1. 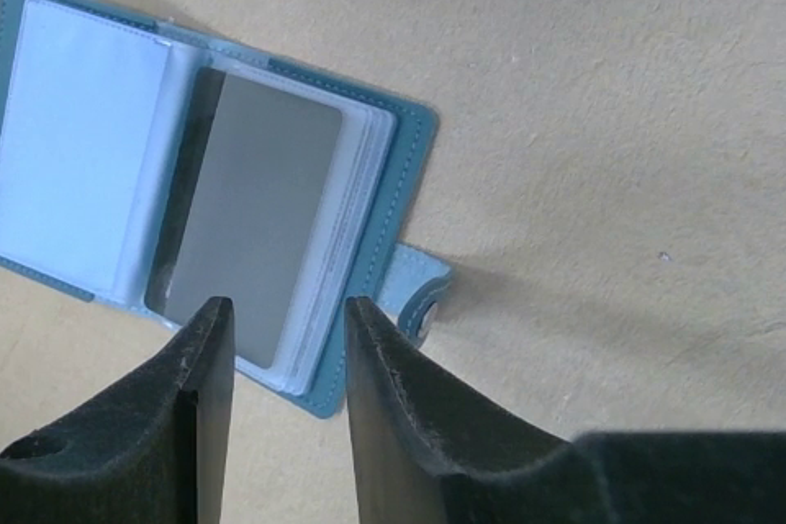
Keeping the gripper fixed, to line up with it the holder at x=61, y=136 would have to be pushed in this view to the right.
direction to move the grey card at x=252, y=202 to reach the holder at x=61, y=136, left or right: left
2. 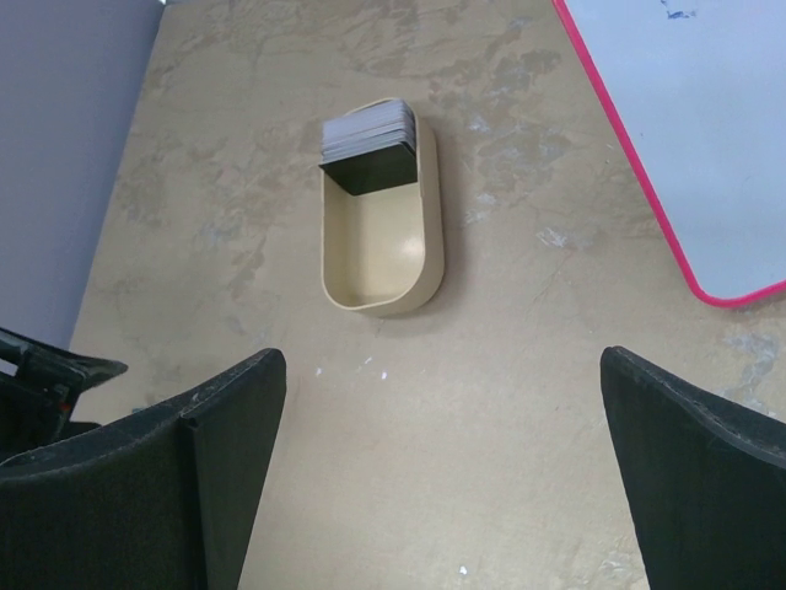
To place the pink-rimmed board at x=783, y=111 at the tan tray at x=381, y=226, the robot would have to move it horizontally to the left in the image.
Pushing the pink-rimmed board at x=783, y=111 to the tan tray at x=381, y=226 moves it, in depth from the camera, farther
